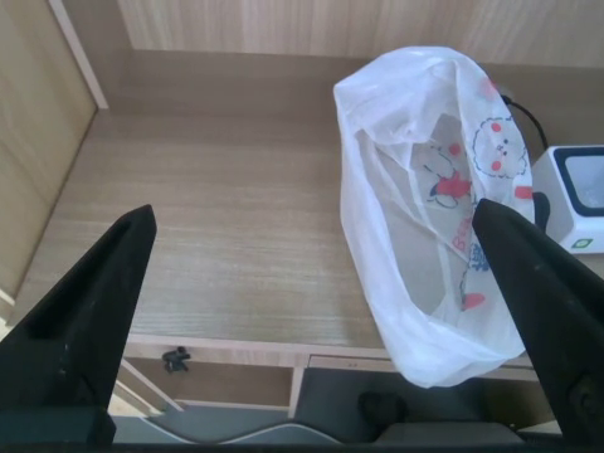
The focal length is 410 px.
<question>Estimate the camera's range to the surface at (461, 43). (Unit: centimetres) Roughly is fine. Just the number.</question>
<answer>62</answer>
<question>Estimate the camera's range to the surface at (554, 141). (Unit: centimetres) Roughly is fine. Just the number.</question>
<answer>58</answer>
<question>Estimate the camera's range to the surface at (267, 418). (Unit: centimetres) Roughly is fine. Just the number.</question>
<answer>99</answer>
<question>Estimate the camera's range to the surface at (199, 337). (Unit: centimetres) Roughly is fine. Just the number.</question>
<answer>39</answer>
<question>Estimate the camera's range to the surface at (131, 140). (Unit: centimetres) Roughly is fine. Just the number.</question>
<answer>53</answer>
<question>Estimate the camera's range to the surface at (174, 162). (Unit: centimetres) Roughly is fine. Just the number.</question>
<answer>51</answer>
